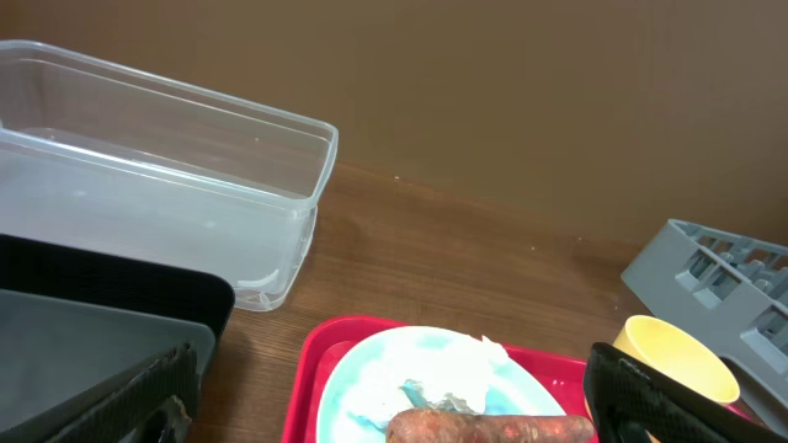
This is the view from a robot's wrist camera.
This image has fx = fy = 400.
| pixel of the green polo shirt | No green polo shirt in view |
